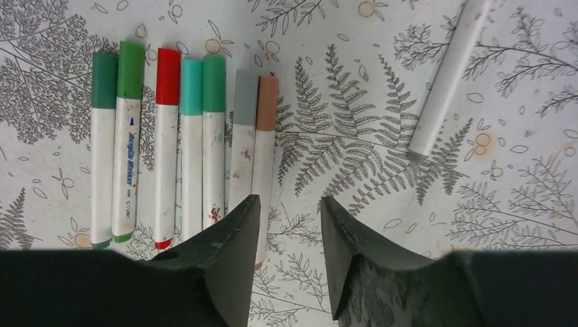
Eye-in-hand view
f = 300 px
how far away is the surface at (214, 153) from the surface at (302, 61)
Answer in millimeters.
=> 74 mm
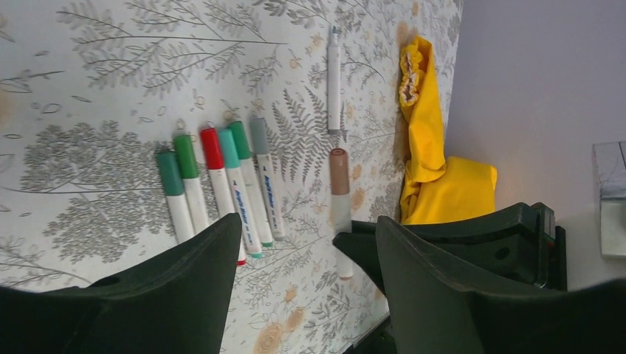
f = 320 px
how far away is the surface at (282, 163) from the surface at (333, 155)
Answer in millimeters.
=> 122 mm
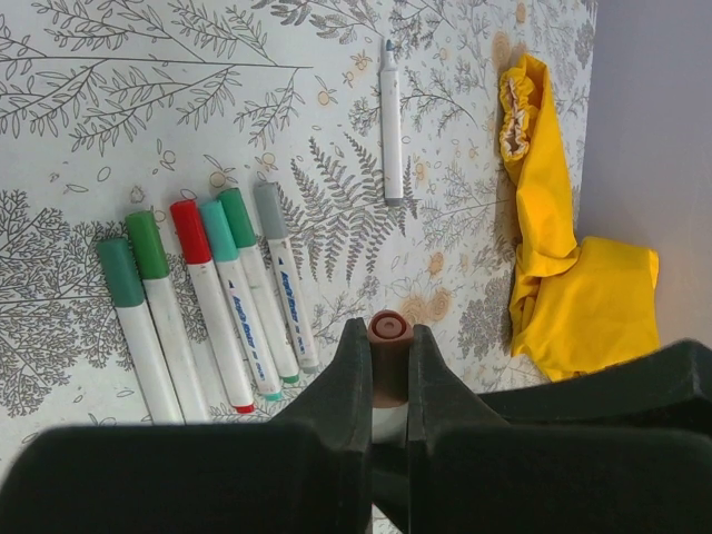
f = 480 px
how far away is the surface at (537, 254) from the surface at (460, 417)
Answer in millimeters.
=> 434 mm
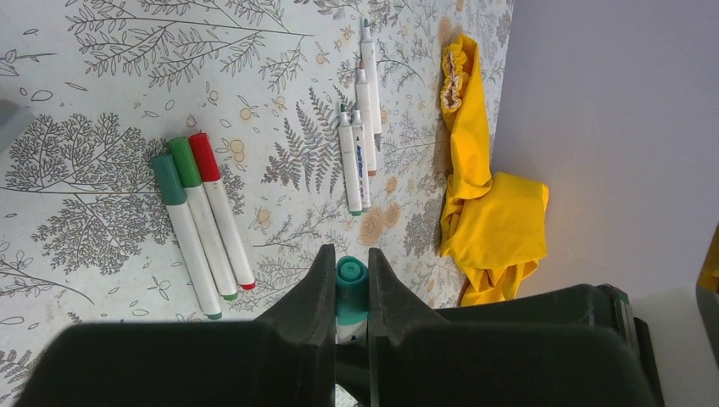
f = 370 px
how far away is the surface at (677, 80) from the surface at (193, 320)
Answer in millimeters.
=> 721 mm
